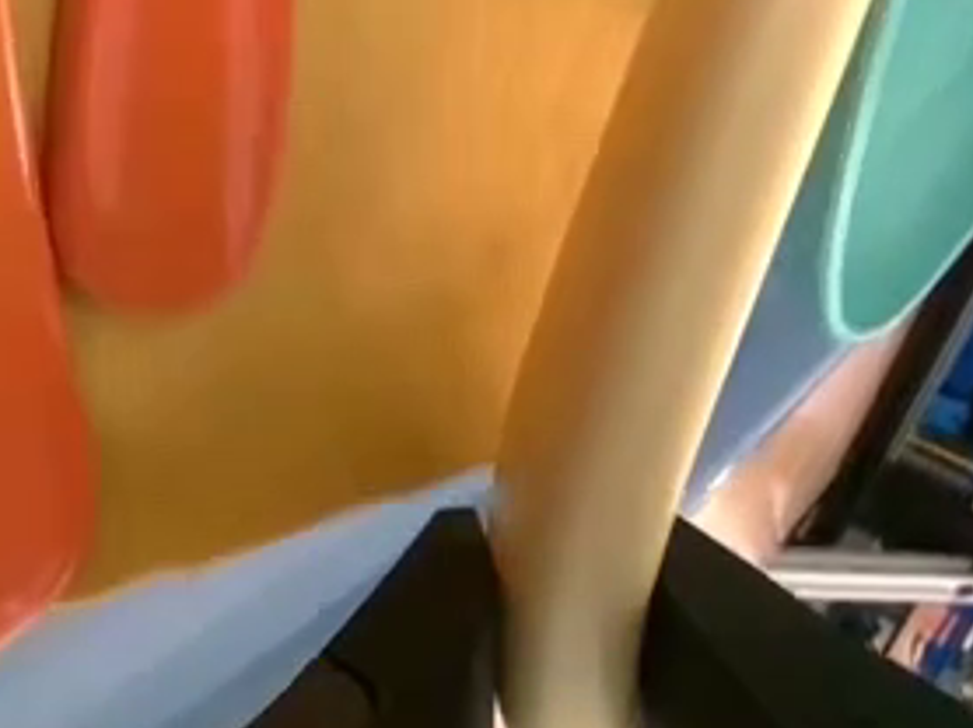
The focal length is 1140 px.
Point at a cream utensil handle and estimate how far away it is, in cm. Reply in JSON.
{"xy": [656, 302], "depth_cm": 8.2}
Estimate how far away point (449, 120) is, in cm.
11.7
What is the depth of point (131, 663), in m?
0.119
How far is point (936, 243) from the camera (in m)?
0.232
